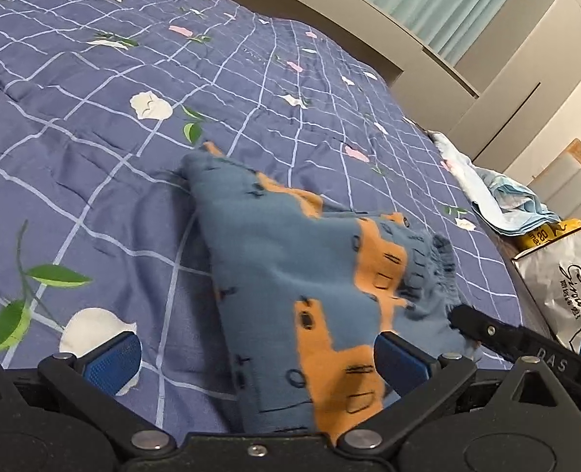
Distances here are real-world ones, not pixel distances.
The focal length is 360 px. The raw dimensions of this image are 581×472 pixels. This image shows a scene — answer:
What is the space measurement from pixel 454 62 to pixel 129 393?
259.9 centimetres

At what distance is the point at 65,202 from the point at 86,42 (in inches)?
10.36

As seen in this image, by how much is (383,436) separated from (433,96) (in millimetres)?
2087

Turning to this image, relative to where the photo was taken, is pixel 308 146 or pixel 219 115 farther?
pixel 308 146

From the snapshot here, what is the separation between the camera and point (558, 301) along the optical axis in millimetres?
702

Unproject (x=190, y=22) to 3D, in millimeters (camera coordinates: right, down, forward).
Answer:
(-178, -405, 584)

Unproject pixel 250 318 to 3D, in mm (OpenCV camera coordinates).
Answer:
(-18, 38, 165)

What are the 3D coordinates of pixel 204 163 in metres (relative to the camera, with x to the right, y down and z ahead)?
(-0.056, -0.048, 0.231)

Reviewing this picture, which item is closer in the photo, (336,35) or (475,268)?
(475,268)

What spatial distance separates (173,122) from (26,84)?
13.8 cm

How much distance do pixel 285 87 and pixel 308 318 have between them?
506mm

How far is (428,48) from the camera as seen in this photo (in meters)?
1.657

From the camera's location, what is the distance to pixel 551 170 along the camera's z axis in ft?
4.926

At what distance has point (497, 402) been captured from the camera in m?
0.067

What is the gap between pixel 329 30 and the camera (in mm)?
1670

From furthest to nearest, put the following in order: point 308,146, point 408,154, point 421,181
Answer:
point 408,154, point 421,181, point 308,146

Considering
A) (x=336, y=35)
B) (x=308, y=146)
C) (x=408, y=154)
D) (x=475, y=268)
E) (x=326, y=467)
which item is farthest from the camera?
(x=336, y=35)

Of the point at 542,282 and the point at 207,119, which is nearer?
the point at 207,119

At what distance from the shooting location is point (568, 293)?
0.683m

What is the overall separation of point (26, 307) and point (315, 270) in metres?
0.147

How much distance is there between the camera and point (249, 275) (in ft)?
0.578

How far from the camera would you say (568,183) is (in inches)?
54.79

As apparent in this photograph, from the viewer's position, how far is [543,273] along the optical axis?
0.759 metres
